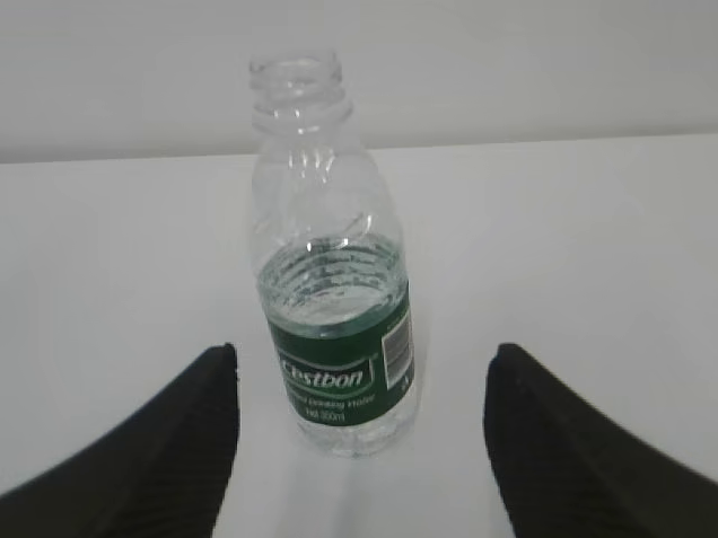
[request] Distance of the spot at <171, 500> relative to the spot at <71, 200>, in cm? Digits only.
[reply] 47.1
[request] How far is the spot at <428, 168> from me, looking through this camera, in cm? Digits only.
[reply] 45.9
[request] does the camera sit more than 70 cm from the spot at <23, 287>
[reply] nope
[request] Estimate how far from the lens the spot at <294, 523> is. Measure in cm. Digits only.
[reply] 23.1
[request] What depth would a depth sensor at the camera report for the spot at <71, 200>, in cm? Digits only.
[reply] 48.7
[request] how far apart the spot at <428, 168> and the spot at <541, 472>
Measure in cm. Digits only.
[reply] 38.6
